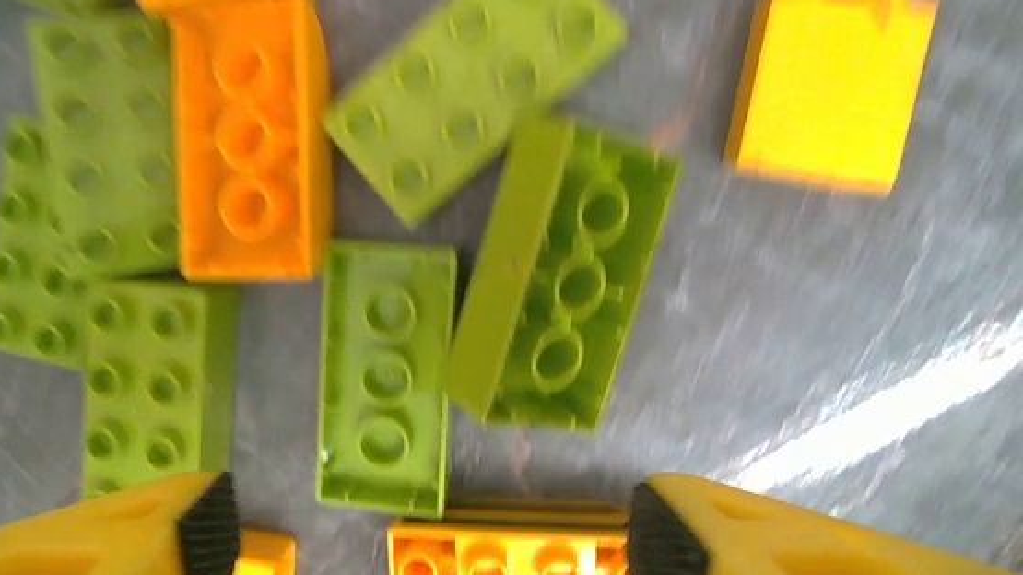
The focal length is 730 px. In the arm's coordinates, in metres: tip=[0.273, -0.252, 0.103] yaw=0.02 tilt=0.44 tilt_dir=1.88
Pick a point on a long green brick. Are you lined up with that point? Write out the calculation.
Long green brick: pixel (526, 28)
Where the gripper would land: (473, 399)
Gap right in the picture: about 0.012 m
Gap up in the picture: about 0.078 m
Picture right, in the arm's axes = (cos(yaw), sin(yaw)) = (cos(0.02), sin(0.02)) = (1.000, 0.020)
Picture up, in the arm's axes = (-sin(yaw), cos(yaw)) = (-0.020, 1.000)
Move = gap right * picture right + gap up * picture up = 0.012 * (1.000, 0.020) + 0.078 * (-0.020, 1.000) = (0.010, 0.078) m
New position = tip + move = (0.273, -0.252) + (0.010, 0.078) = (0.283, -0.174) m
Distance to move = sqrt(0.010^2 + 0.078^2) = 0.079 m
Lined up (within 0.02 m)? 0.079 >= 0.02, so no
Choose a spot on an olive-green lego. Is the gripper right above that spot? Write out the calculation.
Olive-green lego: pixel (389, 292)
Where the gripper would land: (473, 399)
Gap right in the picture: about -0.022 m
Gap up in the picture: about 0.019 m
Picture right, in the arm's axes = (cos(yaw), sin(yaw)) = (cos(0.02), sin(0.02)) = (1.000, 0.020)
Picture up, in the arm's axes = (-sin(yaw), cos(yaw)) = (-0.020, 1.000)
Move = gap right * picture right + gap up * picture up = -0.022 * (1.000, 0.020) + 0.019 * (-0.020, 1.000) = (-0.022, 0.019) m
New position = tip + move = (0.273, -0.252) + (-0.022, 0.019) = (0.251, -0.233) m
Distance to move = sqrt((-0.022)^2 + 0.019^2) = 0.029 m
Lined up (within 0.02 m)? 0.029 >= 0.02, so no
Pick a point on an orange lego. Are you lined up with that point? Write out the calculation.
Orange lego: pixel (835, 52)
Where the gripper would land: (473, 399)
Gap right in the picture: about 0.075 m
Gap up in the picture: about 0.070 m
Picture right, in the arm's axes = (cos(yaw), sin(yaw)) = (cos(0.02), sin(0.02)) = (1.000, 0.020)
Picture up, in the arm's axes = (-sin(yaw), cos(yaw)) = (-0.020, 1.000)
Move = gap right * picture right + gap up * picture up = 0.075 * (1.000, 0.020) + 0.070 * (-0.020, 1.000) = (0.074, 0.072) m
New position = tip + move = (0.273, -0.252) + (0.074, 0.072) = (0.347, -0.180) m
Distance to move = sqrt(0.074^2 + 0.072^2) = 0.103 m
Lined up (within 0.02 m)? 0.103 >= 0.02, so no
